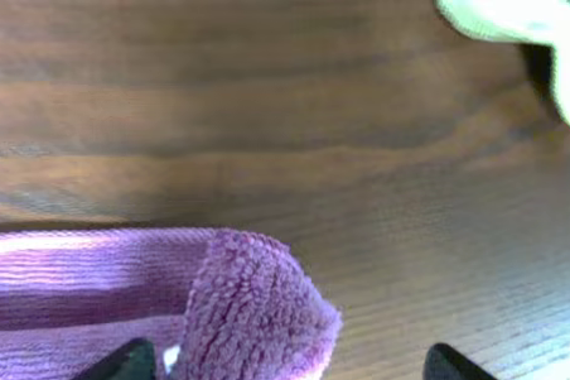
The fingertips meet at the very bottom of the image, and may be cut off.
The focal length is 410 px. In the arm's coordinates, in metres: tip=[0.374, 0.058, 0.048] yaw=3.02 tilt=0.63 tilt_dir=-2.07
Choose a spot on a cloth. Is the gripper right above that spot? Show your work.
Cloth: at (15, 307)
Going straight down, the gripper lands at: (284, 373)
Error right in the picture ~ -0.075 m
Error up in the picture ~ 0.014 m
Picture right, in the arm's axes = (cos(yaw), sin(yaw)) = (cos(3.02), sin(3.02)) = (-0.993, 0.121)
Picture up, in the arm's axes = (-sin(yaw), cos(yaw)) = (-0.121, -0.993)
Move = error right * picture right + error up * picture up = -0.075 * (-0.993, 0.121) + 0.014 * (-0.121, -0.993) = (0.073, -0.023) m
Target = tip + move = (0.374, 0.058) + (0.073, -0.023) = (0.447, 0.035) m
Distance to move = sqrt(0.073**2 + (-0.023)**2) = 0.077 m
Lined up (within 0.02 m)? 0.077 >= 0.02, so no
